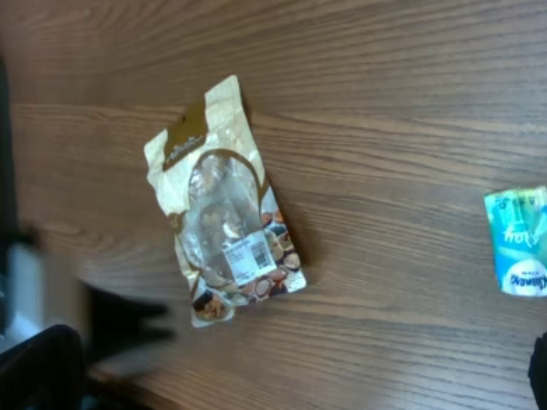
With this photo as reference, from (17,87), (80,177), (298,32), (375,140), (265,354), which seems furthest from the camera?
(17,87)

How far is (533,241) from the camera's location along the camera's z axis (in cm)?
29.3

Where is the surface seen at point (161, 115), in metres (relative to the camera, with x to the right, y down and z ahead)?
(-0.127, -0.103, 0.530)

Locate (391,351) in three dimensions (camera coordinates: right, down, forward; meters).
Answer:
(0.105, 0.130, 0.399)

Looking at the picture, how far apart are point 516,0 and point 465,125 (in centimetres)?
9.8

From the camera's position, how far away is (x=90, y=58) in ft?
1.940

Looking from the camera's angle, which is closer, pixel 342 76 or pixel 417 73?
pixel 417 73

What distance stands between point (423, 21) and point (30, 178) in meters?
0.589

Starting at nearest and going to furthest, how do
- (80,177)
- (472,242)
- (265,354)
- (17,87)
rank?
(472,242) < (265,354) < (80,177) < (17,87)

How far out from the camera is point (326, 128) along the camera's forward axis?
0.414 m

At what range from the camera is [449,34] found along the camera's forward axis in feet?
1.128

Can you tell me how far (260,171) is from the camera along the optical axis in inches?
17.87

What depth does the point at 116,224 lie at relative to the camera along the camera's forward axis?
592 millimetres

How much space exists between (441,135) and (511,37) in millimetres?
89

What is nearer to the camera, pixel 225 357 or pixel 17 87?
pixel 225 357

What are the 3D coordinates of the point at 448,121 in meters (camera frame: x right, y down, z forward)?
(0.141, -0.068, 0.352)

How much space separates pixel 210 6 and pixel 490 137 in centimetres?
31.5

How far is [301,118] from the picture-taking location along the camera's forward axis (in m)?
0.428

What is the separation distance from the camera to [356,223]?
1.334 feet

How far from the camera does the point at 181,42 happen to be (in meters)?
0.504

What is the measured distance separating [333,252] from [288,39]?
0.206 metres

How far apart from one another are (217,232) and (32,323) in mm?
248
